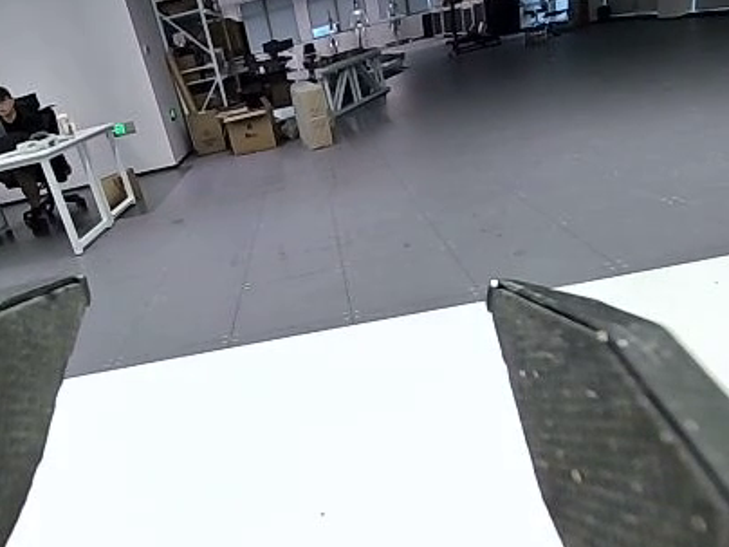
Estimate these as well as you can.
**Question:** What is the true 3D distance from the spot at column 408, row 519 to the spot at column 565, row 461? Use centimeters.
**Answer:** 29.7 cm

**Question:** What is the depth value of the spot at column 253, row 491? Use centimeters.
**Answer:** 38.7 cm

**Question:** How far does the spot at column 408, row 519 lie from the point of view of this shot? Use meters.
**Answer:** 0.348 m

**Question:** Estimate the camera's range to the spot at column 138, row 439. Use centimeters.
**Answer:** 45.8 cm

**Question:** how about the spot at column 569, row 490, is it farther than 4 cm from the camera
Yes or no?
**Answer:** yes

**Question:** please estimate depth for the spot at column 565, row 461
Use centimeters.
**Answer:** 8.0 cm

